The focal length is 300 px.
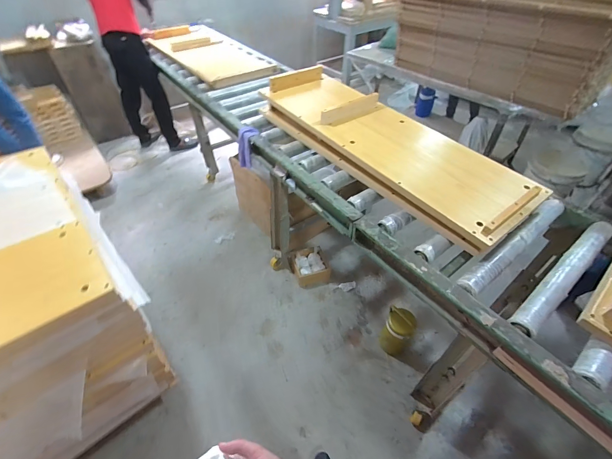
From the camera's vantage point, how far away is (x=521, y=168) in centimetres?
209.1

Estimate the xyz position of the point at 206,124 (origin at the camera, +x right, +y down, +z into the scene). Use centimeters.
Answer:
(-67.1, -70.9, 204.2)

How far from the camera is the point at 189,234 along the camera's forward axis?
1978mm

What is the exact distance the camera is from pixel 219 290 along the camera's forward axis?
1.681 m

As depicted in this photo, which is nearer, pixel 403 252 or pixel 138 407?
pixel 403 252

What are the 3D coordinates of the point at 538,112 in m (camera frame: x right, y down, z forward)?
(1.154, -0.579, 1.501)

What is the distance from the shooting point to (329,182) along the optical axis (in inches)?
45.29

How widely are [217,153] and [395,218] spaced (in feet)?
6.119

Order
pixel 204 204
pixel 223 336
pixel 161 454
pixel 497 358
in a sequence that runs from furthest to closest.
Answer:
pixel 204 204 > pixel 223 336 > pixel 161 454 > pixel 497 358

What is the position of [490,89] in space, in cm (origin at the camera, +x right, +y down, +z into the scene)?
(98.7, -74.5, 161.5)

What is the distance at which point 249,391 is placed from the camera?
131.2cm

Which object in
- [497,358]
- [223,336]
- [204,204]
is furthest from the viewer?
[204,204]

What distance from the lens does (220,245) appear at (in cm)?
188.5

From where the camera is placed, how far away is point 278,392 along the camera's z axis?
4.297 ft

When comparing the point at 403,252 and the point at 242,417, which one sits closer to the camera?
the point at 403,252

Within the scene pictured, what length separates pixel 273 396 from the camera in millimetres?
1300

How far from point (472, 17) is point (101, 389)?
7.471ft

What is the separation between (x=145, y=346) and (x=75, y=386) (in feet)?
0.706

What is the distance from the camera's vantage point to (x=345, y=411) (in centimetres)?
126.0

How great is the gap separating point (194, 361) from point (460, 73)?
205.8 centimetres

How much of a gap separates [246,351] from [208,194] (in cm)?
123.9

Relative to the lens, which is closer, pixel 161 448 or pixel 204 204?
pixel 161 448

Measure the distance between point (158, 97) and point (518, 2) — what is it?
2293mm
